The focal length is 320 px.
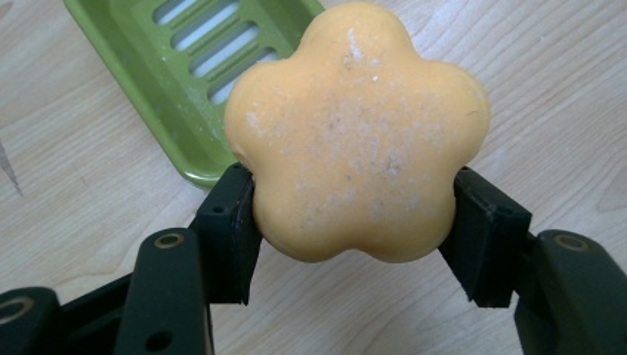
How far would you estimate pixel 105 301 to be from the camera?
0.066m

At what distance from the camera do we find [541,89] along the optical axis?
16.4cm

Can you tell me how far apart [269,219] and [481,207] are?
49 mm

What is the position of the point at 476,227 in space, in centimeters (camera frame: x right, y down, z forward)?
(3.8, 1.1, 7.4)

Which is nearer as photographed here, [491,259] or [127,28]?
[491,259]

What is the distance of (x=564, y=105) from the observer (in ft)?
0.538

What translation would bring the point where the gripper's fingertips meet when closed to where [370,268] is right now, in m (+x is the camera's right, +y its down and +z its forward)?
(0.020, 0.046, 0.057)

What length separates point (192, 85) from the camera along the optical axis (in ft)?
0.555

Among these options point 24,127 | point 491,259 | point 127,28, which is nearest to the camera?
point 491,259

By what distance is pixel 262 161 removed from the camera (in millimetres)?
76

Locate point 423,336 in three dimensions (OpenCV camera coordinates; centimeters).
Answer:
(5.7, 8.3, 16.7)

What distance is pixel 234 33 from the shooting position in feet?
0.560

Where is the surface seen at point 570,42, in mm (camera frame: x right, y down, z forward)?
(133, -70, 165)

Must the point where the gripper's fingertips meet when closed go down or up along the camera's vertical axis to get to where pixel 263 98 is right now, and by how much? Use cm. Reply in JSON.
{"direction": "up", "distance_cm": 2.0}

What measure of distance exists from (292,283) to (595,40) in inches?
7.96

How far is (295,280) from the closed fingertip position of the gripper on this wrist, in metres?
0.082

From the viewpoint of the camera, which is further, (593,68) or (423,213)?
(593,68)

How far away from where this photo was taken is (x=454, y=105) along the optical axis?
0.235 ft

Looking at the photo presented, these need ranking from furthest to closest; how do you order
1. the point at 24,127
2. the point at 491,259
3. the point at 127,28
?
1. the point at 24,127
2. the point at 127,28
3. the point at 491,259

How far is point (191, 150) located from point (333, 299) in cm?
10.4

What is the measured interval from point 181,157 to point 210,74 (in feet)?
0.192

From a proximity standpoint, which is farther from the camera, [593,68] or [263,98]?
[593,68]

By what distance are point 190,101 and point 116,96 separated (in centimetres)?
4.8

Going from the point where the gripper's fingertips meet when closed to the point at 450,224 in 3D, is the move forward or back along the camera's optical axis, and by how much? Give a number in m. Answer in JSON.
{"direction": "back", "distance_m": 0.030}

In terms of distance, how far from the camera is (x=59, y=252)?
0.181 meters

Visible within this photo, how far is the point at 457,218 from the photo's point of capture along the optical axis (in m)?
0.082

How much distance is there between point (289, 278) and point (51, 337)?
0.408 ft
